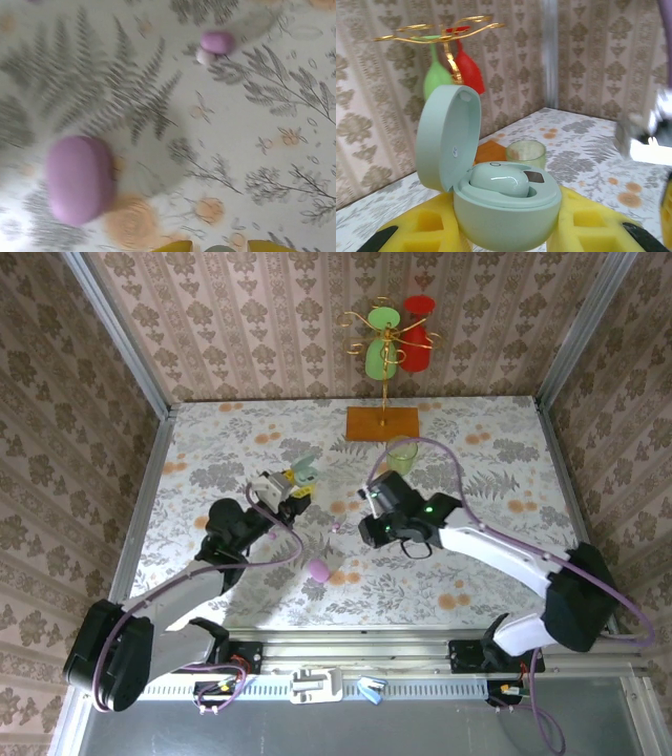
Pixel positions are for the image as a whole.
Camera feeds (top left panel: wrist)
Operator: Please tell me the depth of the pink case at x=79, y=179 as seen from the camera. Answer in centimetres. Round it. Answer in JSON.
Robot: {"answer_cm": 21}
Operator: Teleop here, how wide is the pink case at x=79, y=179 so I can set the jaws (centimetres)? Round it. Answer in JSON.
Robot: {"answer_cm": 4}
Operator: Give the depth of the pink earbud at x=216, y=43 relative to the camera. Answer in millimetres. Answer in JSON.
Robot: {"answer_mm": 214}
